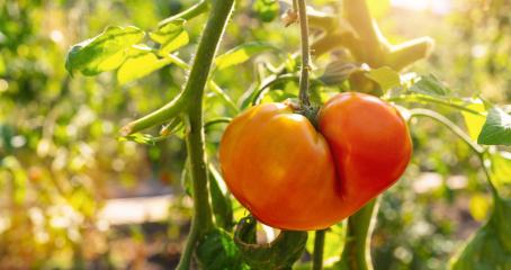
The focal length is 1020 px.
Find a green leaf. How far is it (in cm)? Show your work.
Pixel: (102, 51)
Edge pixels: (65, 68), (143, 32)
Span in pixels = √((143 - 65)² + (68 - 32)²) = 86 px
True span ≈ 5.0 cm
Depth = focal length · true span / span in pixels = 1020 · 5.0 / 86 = 59.3 cm
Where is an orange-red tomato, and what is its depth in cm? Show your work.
Pixel: (314, 161)
Edge pixels: (224, 177), (411, 143)
Span in pixels = √((411 - 224)² + (177 - 143)²) = 190 px
True span ≈ 9.8 cm
Depth = focal length · true span / span in pixels = 1020 · 9.8 / 190 = 52.6 cm
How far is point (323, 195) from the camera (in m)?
0.522
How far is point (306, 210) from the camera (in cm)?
51.8
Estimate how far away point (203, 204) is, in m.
0.587
